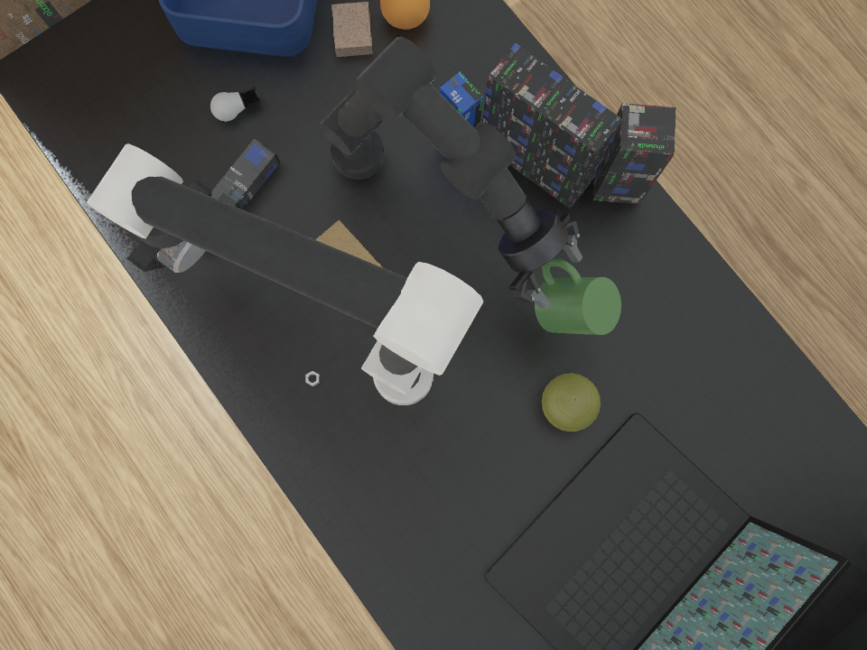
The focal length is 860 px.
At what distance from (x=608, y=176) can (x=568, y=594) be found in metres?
0.587

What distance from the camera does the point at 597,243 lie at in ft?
4.266

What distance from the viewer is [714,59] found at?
2.365m

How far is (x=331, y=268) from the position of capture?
74.2 centimetres

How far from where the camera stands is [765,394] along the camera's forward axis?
1.256 m

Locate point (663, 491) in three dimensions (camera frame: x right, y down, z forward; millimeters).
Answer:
(326, 236, 1217)

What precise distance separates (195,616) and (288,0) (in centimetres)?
146.4

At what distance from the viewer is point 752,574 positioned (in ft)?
3.664

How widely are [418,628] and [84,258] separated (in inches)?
59.85

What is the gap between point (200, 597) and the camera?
6.888 feet

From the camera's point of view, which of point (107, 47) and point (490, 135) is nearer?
point (490, 135)

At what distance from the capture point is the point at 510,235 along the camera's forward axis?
103.6 centimetres

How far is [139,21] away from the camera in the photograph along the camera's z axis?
1.374 meters

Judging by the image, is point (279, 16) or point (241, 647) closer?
point (279, 16)

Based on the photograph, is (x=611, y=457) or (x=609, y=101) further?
(x=609, y=101)

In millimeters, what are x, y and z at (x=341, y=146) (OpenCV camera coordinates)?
(-129, -251, 1210)

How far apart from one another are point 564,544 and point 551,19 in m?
1.665
